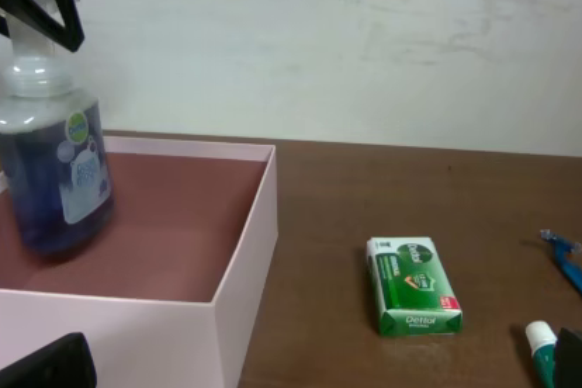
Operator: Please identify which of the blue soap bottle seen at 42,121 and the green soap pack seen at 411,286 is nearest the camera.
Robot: the blue soap bottle
